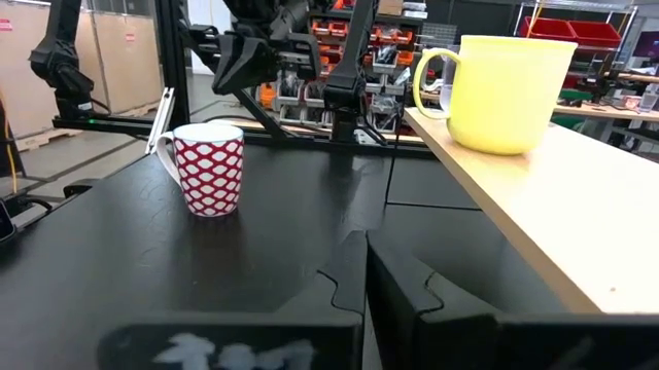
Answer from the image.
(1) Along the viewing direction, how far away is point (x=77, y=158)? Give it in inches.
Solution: 103.3 in
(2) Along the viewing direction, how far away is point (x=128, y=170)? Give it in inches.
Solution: 22.1 in
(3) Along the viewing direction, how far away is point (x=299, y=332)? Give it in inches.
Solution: 1.3 in
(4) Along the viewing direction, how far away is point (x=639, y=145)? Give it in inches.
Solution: 121.8 in
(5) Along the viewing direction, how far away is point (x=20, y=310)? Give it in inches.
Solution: 10.9 in
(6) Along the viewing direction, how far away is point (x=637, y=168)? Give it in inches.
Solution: 11.8 in
